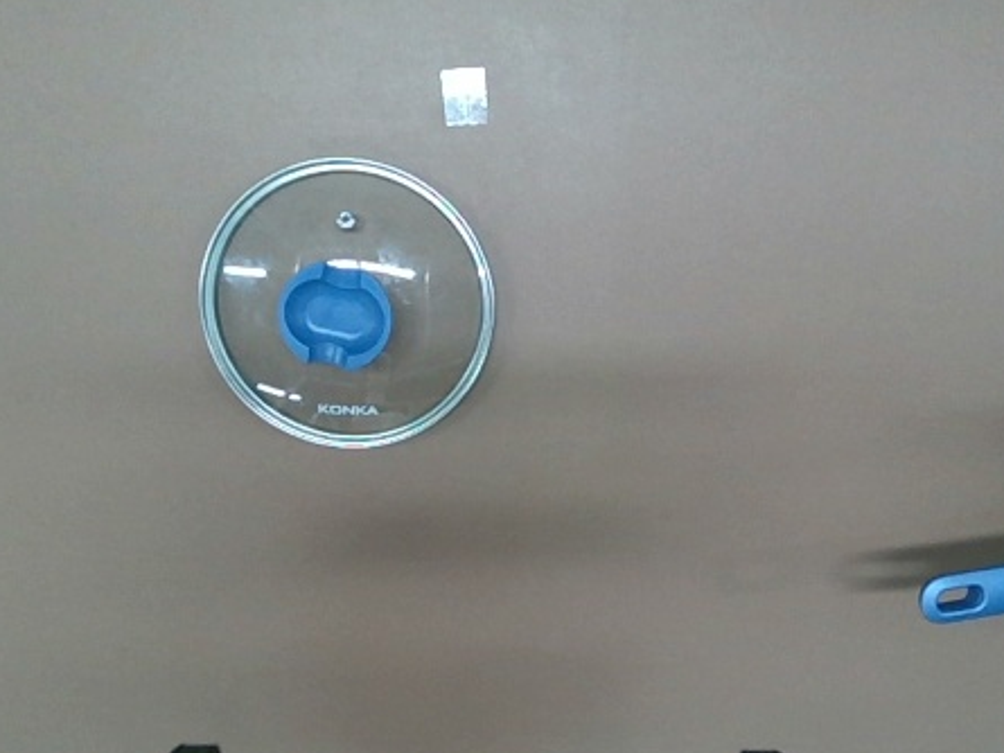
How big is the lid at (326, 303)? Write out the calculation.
Physical span: about 17.1 cm
Edges: (201, 303), (492, 303)
Span in the image = 492 - 201 = 291 px
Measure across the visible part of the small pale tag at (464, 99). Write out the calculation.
Physical span: about 3.1 cm
Edges: (461, 69), (468, 124)
Span in the image = sqrt((468 - 461)^2 + (124 - 69)^2) = 55 px
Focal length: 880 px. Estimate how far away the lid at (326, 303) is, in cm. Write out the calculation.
Depth = focal length * physical span / span in the image = 880 * 17.1 / 291 = 51.7 cm
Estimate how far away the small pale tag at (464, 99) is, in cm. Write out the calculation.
Depth = focal length * physical span / span in the image = 880 * 3.1 / 55 = 49.6 cm
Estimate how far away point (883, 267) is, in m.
0.54
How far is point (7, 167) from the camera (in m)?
0.49
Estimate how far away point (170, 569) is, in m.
0.56
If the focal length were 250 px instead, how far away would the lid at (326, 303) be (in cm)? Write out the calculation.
Depth = focal length * physical span / span in the image = 250 * 17.1 / 291 = 14.7 cm
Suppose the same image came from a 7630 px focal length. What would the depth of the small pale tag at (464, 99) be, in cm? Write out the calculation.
Depth = focal length * physical span / span in the image = 7630 * 3.1 / 55 = 430.1 cm
